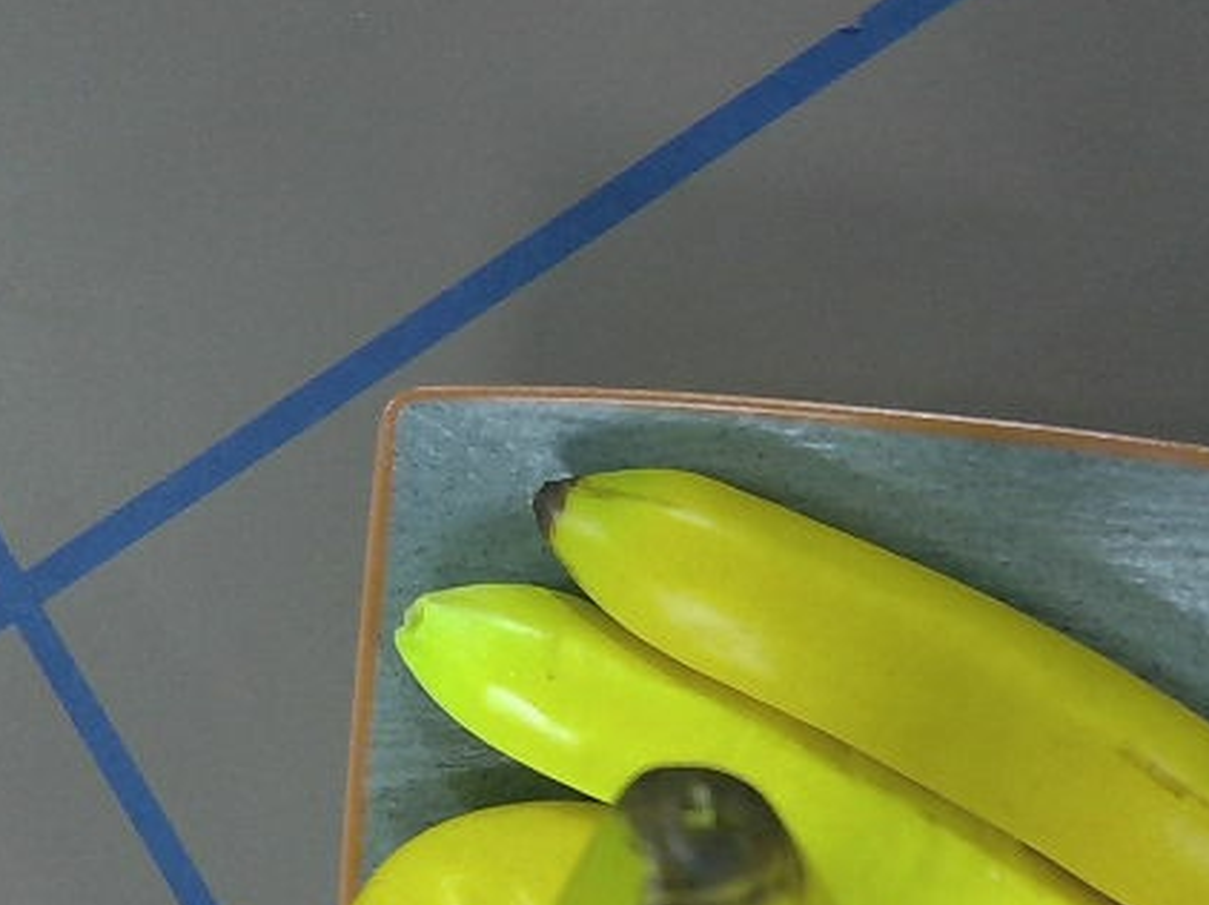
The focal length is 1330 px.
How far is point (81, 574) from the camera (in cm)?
37.2
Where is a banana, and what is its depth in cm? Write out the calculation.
Position in the image: (906, 662)
Opposite edges: (1034, 846), (1140, 680)
Span in the image = sqrt((1140 - 1034)^2 + (846 - 680)^2) = 197 px
Actual span: about 3.9 cm
Depth = focal length * actual span / span in the image = 1330 * 3.9 / 197 = 26.3 cm
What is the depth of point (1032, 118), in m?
0.315
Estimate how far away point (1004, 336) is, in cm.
32.1
